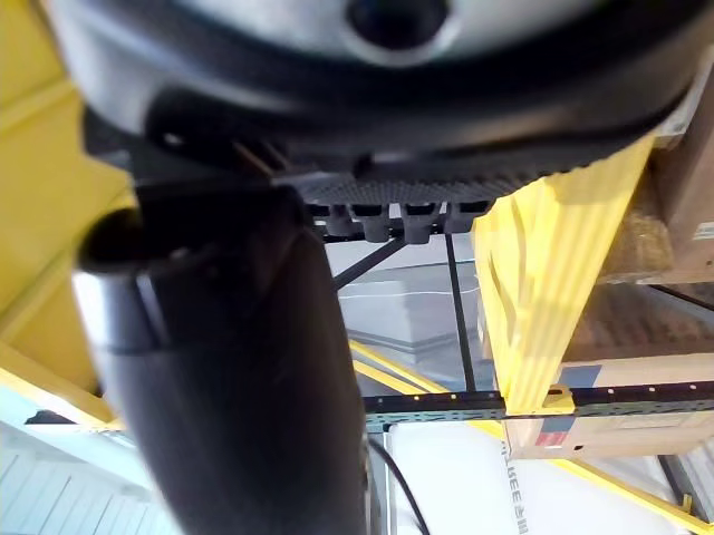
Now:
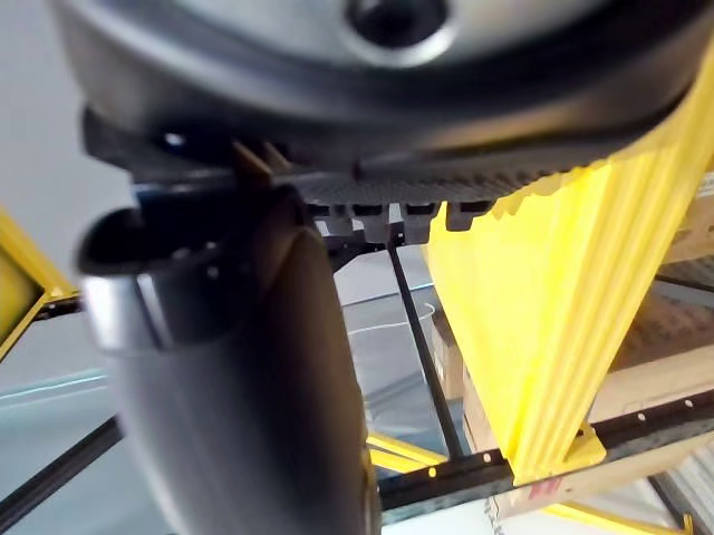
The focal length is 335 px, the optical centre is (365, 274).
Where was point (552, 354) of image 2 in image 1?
[510, 341]
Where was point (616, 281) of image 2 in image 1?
[540, 308]
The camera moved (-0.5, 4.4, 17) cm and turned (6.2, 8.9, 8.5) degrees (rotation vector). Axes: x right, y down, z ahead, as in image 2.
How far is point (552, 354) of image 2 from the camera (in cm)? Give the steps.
Same point in image 1: (510, 341)
Lens distortion: small
Without the rotation = (510, 341) rotated by (-6.2, -8.9, -8.5) degrees = (465, 357)
Shift in x = 465 − 552 = -87 px
Pixels from centre = 465 − 365 = 100 px
Depth = (focal length × move right − pixels from centre × move ahead) / shift = (335 × (-0.5) − 100 × 17) / (-87) = (-167.5 − 1700) / (-87) = -1867.5 / (-87) = 21.5 cm
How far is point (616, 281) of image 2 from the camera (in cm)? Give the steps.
Same point in image 1: (540, 308)
Lens distortion: small
Without the rotation = (540, 308) rotated by (-6.2, -8.9, -8.5) degrees = (486, 320)
Shift in x = 486 − 616 = -130 px
Pixels from centre = 486 − 365 = 121 px
Depth = (focal length × move right − pixels from centre × move ahead) / shift = (335 × (-0.5) − 121 × 17) / (-130) = (-167.5 − 2057) / (-130) = -2224.5 / (-130) = 17.1 cm
